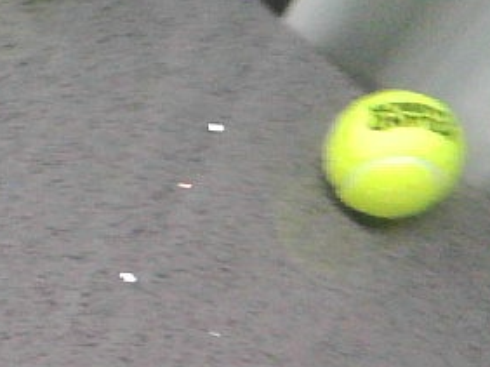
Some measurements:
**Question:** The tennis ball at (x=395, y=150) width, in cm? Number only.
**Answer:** 6.8

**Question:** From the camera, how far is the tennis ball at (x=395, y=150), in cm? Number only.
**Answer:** 41.9

